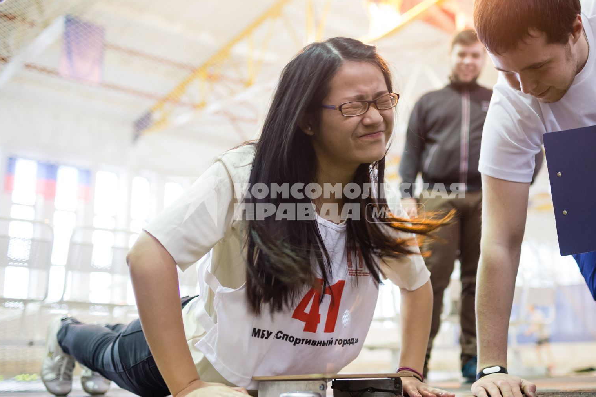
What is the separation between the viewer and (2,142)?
6.25 meters

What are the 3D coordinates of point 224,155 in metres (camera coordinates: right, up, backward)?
(-0.14, 0.08, -1.07)

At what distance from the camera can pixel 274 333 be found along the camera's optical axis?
3.44 feet

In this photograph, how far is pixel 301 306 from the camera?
1.06 m

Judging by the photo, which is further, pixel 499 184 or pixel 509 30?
pixel 499 184

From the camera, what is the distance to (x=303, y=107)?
1088 mm

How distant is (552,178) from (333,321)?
1.76 feet

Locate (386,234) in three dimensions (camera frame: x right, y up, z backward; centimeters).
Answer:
(19, -8, -119)

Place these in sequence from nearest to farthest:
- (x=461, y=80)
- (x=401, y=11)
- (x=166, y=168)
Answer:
(x=461, y=80), (x=401, y=11), (x=166, y=168)

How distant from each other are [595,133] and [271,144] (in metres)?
0.65

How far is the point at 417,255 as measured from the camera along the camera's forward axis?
4.08 ft

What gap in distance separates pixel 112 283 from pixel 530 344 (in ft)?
18.1

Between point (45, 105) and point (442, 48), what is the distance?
208 inches

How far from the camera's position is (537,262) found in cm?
820

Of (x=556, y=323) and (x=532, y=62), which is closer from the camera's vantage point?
(x=532, y=62)

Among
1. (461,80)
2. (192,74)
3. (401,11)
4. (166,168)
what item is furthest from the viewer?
(166,168)

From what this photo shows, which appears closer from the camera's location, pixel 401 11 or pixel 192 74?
pixel 401 11

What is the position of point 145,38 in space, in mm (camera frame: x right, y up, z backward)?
(-1733, 1822, -6308)

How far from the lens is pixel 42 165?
787 cm

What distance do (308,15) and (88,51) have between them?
7.00ft

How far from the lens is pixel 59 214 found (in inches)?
307

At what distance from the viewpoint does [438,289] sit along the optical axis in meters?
2.25

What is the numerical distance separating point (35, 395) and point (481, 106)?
7.01 ft
